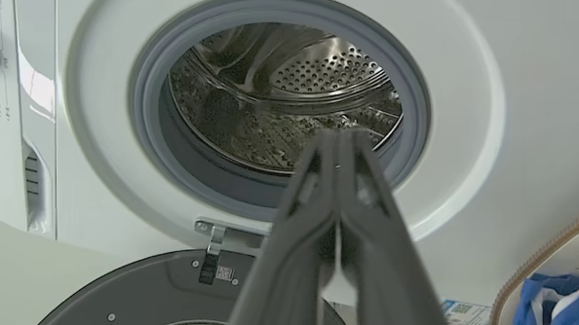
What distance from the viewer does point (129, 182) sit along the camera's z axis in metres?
0.635

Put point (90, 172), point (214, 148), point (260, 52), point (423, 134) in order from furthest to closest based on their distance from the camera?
point (260, 52), point (214, 148), point (90, 172), point (423, 134)

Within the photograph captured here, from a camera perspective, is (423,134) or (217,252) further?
(217,252)

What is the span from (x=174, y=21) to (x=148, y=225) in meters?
0.307

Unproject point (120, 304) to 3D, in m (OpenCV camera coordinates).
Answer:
(-0.201, 0.168, 0.611)

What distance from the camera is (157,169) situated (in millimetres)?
616

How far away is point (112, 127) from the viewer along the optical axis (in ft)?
1.863

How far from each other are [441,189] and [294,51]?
392mm

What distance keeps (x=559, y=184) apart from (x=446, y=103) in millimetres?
181

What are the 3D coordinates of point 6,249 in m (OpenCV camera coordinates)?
(-0.676, 0.206, 1.226)

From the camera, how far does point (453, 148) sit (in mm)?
545

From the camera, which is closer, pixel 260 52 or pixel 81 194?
pixel 81 194

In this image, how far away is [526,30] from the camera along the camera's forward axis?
415mm

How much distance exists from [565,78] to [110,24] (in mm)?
444

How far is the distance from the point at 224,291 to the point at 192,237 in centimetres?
9.8

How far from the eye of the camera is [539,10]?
0.400m

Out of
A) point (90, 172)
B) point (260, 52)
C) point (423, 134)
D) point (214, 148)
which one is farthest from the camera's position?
point (260, 52)

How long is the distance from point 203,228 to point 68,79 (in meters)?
0.269

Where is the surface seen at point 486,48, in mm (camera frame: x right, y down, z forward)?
(186, -108, 435)

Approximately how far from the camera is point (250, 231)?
68.4 cm

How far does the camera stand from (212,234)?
68.1 centimetres

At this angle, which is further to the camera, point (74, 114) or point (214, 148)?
point (214, 148)

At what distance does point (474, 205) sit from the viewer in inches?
23.07
